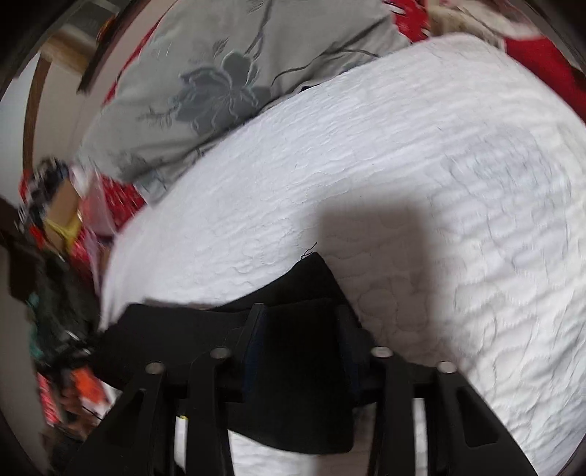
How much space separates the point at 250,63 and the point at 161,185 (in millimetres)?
331

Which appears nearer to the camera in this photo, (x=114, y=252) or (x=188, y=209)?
(x=188, y=209)

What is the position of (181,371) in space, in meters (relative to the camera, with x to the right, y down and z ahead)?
(-0.044, 0.046, 0.068)

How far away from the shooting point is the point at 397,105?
16.1 centimetres

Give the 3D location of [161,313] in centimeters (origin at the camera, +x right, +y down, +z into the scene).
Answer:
(-16.9, 7.7, 23.2)

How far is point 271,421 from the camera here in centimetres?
11.5

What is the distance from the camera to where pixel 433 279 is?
0.355ft

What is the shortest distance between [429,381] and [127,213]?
890 millimetres

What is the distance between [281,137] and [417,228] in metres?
0.18

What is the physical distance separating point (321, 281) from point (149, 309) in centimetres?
25.1

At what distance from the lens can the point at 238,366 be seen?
2.81 inches

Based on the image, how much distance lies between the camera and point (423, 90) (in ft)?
0.49

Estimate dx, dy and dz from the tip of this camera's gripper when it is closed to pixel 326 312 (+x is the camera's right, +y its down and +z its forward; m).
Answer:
(0.015, 0.000, 0.001)

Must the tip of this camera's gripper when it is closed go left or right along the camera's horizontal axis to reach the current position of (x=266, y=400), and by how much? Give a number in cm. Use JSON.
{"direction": "left", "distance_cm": 2.2}

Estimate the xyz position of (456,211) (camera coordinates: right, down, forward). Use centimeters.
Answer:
(9.5, -2.4, 11.1)

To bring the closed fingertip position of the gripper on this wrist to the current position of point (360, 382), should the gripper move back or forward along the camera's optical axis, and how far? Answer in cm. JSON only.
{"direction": "back", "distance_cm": 6.3}

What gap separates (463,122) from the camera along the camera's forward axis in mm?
120

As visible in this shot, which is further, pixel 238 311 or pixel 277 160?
pixel 277 160

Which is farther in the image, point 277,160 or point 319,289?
point 277,160

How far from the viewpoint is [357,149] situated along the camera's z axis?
0.17 m

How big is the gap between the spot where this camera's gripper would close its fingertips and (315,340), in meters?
0.02

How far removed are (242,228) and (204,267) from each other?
5.9 centimetres

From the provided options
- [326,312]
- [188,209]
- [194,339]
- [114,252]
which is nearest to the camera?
[326,312]

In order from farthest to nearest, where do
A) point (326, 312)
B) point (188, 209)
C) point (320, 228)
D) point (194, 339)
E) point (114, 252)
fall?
point (114, 252), point (188, 209), point (194, 339), point (320, 228), point (326, 312)

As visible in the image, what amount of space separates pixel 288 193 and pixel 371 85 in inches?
6.38

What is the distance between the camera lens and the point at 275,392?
0.406 feet

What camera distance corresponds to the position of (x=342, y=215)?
6.09 inches
